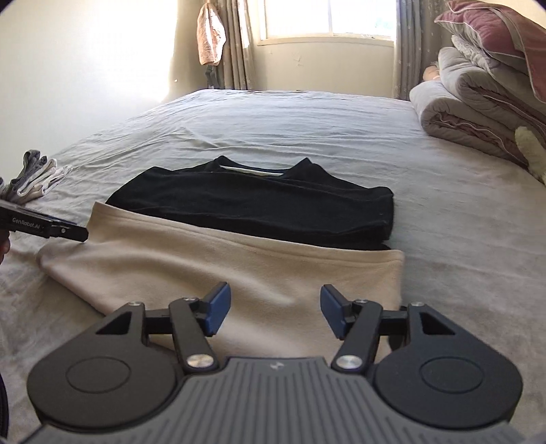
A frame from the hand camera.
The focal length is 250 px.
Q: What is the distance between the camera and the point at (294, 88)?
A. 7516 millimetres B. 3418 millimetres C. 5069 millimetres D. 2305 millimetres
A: D
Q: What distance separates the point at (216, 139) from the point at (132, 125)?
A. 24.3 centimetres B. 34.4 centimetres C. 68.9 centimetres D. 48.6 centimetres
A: C
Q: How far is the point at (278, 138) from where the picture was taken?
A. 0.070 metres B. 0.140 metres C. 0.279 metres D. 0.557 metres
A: D
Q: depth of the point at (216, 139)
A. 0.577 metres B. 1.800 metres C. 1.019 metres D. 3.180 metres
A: A
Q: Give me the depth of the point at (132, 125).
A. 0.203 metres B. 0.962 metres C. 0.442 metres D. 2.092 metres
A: B
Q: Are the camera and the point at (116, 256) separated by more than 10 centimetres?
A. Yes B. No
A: A
